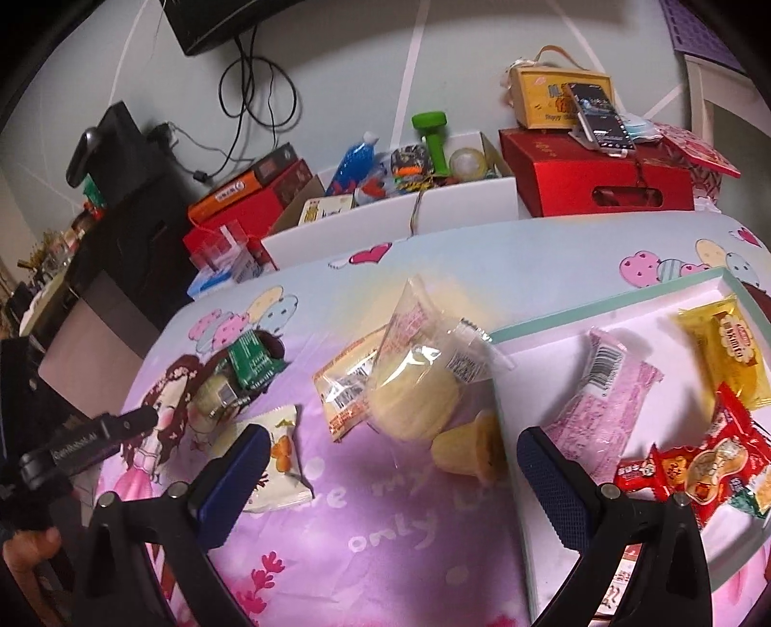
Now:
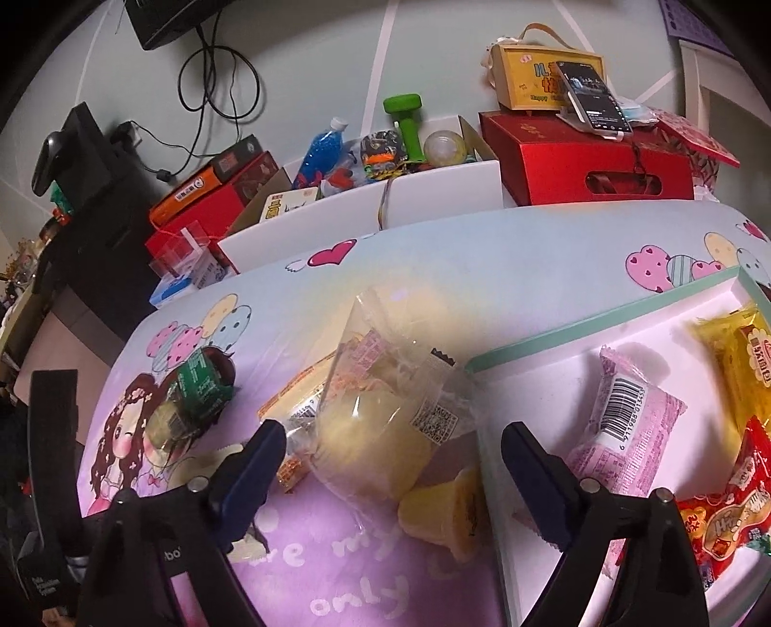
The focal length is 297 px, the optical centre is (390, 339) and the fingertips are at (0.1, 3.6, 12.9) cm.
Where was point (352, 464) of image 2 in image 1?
[395, 413]
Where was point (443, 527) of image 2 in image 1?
[469, 458]
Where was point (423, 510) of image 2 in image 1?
[451, 447]
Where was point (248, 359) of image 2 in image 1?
[296, 340]
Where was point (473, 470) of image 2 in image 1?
[491, 414]
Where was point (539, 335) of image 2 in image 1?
[541, 317]
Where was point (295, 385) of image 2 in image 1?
[348, 352]
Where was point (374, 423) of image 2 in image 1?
[415, 380]
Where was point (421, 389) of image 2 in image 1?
[453, 346]
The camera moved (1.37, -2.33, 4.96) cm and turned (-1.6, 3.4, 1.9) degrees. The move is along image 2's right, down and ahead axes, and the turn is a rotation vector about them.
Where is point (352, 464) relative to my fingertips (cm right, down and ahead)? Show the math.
Same point in image 1: (395, 413)
Lens distortion: too large to triangulate
Estimated depth: about 12.0 cm
Right of the camera: about -1.7 cm
Down from the camera: about 5.4 cm
From the fingertips = (right, down, depth) - fingertips = (-1.7, 5.4, 12.0) - (0.1, 3.6, 12.9) = (-1.8, 1.8, -0.9) cm
Between the fingers? maybe
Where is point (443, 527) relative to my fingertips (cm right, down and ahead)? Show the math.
Same point in image 1: (469, 458)
Lens distortion: too large to triangulate
Estimated depth: about 11.0 cm
Right of the camera: about 2.3 cm
Down from the camera: about 8.2 cm
From the fingertips = (right, down, depth) - fingertips = (2.3, 8.2, 11.0) - (0.1, 3.6, 12.9) = (2.2, 4.6, -1.9) cm
Between the fingers? no
